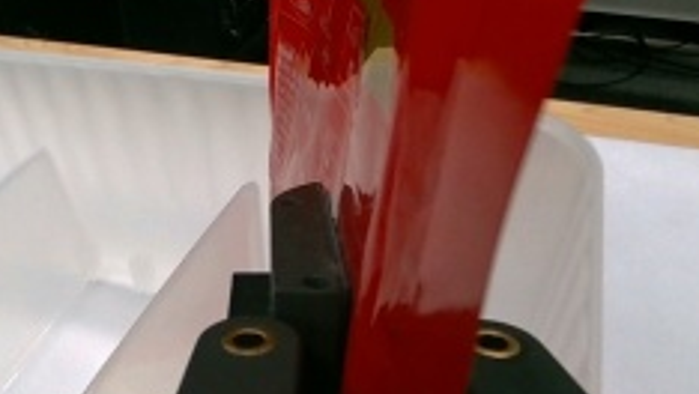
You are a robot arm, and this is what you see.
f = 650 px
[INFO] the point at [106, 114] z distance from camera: 21.0 cm
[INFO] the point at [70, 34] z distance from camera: 143.8 cm
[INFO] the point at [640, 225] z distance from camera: 27.5 cm
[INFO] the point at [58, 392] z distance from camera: 20.7 cm
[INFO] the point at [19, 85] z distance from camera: 21.4 cm
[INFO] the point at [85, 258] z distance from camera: 24.1 cm
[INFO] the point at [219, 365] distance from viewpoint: 6.9 cm
